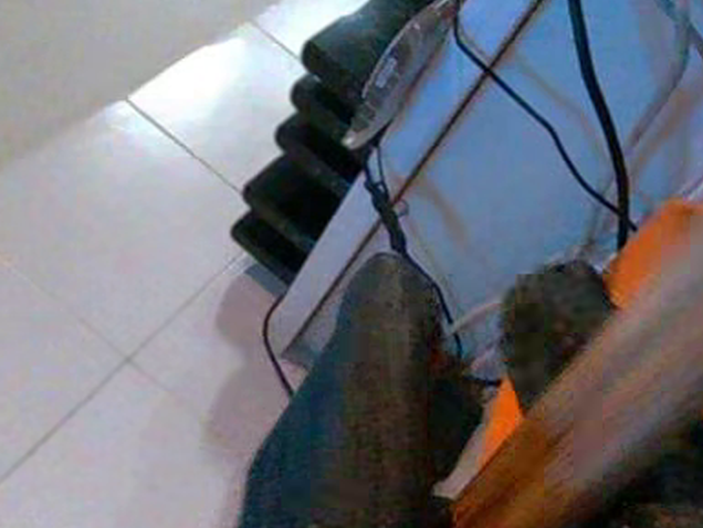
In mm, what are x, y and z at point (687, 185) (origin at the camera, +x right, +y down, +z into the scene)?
(224, -53, 464)

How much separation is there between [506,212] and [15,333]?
576 mm

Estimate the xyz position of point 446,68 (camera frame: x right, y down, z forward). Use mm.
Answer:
(66, -138, 499)

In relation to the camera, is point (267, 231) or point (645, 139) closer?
point (645, 139)

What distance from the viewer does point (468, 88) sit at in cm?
50.1

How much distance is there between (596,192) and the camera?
19.11 inches

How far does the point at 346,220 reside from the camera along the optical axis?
2.204ft

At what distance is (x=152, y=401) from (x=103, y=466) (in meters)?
0.085

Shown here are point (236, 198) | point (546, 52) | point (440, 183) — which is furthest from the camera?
point (236, 198)

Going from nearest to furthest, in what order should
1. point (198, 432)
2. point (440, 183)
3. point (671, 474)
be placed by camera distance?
point (671, 474)
point (440, 183)
point (198, 432)

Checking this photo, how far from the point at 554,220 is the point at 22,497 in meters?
0.600

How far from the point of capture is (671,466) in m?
0.067

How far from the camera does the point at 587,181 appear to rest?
0.490 meters

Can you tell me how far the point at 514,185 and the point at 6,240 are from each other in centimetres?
62.5

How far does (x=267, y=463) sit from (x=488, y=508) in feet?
0.074

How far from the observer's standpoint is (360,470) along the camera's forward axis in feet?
0.206

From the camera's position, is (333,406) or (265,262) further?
(265,262)

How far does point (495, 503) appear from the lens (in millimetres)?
73

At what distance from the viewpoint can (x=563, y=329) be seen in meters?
0.083

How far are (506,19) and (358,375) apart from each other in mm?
423

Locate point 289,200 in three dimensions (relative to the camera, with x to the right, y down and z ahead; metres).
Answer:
(-0.069, -0.073, 0.810)

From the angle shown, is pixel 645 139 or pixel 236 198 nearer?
pixel 645 139

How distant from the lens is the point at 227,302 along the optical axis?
0.930m
